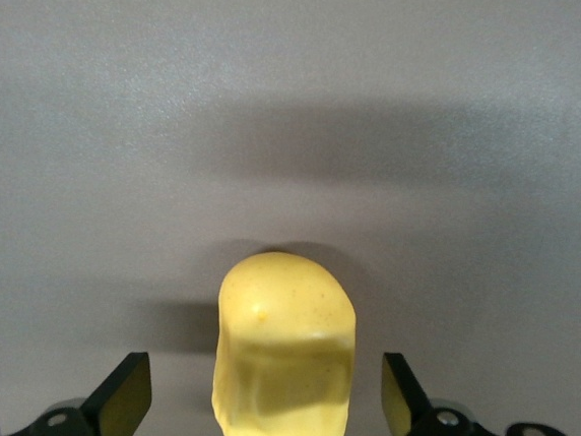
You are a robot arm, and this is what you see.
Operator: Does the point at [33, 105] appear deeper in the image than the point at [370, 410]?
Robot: No.
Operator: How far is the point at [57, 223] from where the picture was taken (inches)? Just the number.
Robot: 6.1
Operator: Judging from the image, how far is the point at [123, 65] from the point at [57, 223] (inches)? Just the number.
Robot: 2.6
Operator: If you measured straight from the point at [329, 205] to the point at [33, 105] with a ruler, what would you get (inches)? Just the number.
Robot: 4.6
